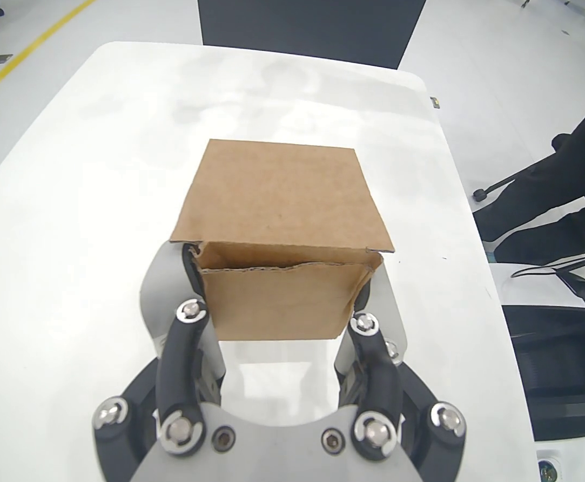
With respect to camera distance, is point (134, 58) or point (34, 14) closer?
point (134, 58)

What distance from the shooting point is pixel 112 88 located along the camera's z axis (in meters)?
0.381

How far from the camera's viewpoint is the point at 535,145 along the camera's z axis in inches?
68.03

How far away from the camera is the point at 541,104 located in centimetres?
205.6

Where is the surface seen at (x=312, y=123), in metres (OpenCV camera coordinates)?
(0.029, -0.169, 0.385)

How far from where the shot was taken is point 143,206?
280mm

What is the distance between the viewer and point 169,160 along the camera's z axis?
0.319 metres

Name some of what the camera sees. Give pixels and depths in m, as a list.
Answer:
- carton [281, 198]: 0.114 m
- black panel [314, 15]: 0.875 m

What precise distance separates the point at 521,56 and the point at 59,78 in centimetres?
394.6

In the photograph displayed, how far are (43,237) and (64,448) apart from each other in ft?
0.664

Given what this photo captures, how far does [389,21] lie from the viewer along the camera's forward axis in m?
0.879

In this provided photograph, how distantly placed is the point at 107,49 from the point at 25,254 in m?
0.415

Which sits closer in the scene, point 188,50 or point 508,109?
point 188,50

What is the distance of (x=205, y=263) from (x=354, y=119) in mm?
379

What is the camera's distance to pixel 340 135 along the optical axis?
0.378 metres

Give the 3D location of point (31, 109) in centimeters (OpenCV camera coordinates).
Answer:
(-143.5, -73.3, 129.0)

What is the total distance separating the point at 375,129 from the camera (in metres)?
0.394

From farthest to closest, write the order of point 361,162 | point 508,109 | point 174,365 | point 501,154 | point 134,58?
point 508,109, point 501,154, point 134,58, point 361,162, point 174,365
